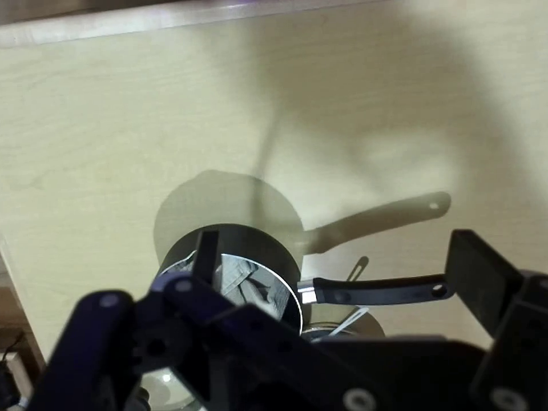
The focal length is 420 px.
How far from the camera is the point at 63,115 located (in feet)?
1.717

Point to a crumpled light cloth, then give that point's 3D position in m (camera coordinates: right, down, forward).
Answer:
[257, 288], at (-0.023, 0.111, 0.560)

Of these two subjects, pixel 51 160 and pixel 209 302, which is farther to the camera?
pixel 51 160

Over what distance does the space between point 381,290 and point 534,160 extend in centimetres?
25.0

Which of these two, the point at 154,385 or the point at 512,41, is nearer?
the point at 512,41

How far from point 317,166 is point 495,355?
1.527ft

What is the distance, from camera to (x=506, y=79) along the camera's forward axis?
0.491m

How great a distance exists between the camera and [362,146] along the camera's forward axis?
52.8 cm

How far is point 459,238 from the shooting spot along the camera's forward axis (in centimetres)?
15.4

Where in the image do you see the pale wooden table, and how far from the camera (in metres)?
[91, 142], 0.537 metres

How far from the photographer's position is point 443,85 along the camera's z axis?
496 mm

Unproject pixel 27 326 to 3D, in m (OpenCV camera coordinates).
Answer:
(-1.000, 0.491, 1.664)

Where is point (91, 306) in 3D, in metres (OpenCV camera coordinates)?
(-0.046, 0.025, 0.103)

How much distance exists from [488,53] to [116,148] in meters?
0.460

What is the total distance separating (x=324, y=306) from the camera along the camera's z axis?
616 mm

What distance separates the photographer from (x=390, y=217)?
566 millimetres

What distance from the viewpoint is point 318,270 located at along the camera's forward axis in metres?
0.604

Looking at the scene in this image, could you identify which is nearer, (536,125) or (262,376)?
(262,376)

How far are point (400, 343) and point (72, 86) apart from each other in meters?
0.527

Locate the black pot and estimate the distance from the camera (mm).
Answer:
[262, 242], 547 mm
